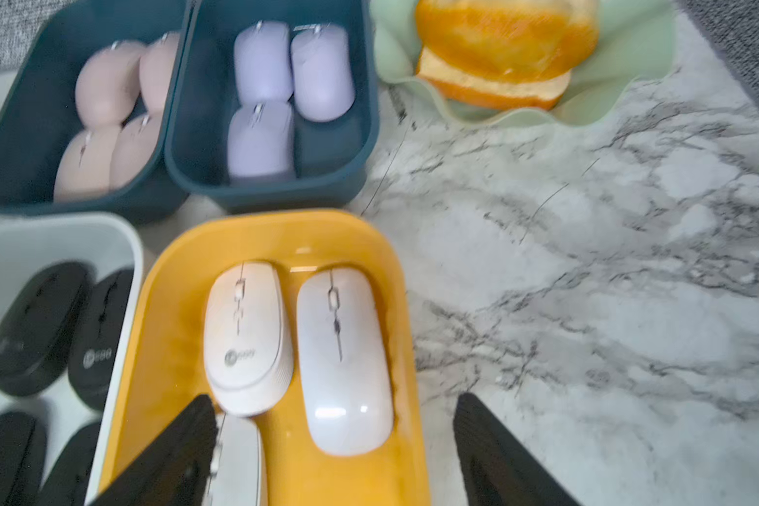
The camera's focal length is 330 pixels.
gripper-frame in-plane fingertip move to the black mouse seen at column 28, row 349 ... left by 22.6 cm, then down by 9.1 cm
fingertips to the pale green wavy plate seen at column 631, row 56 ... 32.3 cm
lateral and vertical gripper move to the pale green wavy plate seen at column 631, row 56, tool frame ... right by 22.2 cm, then up by 8.7 cm
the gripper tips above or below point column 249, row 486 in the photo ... above
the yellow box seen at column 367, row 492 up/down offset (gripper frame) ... down by 14.1 cm
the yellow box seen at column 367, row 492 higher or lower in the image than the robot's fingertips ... lower
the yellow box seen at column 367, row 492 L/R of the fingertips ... right
